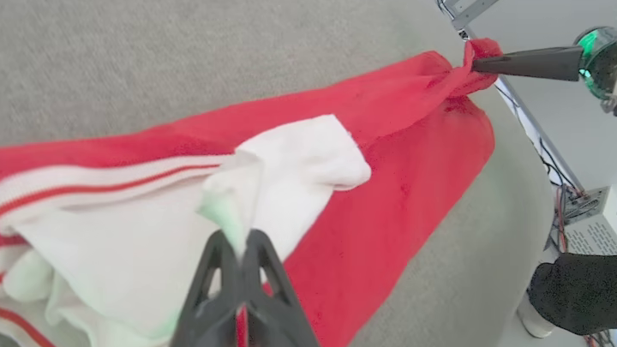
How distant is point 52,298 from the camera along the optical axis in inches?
5.86

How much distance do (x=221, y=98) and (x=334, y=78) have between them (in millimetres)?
123

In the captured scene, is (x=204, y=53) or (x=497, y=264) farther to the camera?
(x=497, y=264)

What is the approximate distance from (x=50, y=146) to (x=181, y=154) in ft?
0.204

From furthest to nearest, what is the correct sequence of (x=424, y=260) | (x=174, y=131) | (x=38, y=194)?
(x=424, y=260)
(x=174, y=131)
(x=38, y=194)

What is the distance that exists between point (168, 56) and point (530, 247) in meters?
0.415

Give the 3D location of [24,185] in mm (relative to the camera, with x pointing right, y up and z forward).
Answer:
(-114, -5, 155)

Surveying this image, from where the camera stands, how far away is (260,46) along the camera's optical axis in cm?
33.6

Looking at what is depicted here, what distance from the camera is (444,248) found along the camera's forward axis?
0.375 meters

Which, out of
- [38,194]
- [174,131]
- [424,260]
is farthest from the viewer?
[424,260]

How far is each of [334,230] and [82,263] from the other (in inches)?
6.77

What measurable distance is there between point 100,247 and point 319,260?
14.4cm

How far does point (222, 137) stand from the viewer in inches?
9.58

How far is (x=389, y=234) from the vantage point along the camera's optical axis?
33.1 cm

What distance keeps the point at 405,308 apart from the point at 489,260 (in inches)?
5.59

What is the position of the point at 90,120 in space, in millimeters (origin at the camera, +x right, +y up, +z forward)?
(-117, 29, 212)

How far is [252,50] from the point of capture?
32.7cm

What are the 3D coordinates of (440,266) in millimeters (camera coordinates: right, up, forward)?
(104, -75, 361)

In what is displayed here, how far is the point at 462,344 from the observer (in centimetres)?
34.0

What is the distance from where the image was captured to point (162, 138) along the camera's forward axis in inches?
8.27

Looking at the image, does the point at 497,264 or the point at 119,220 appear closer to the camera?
the point at 119,220

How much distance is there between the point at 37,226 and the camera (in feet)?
0.496

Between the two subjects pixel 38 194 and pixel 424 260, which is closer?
pixel 38 194
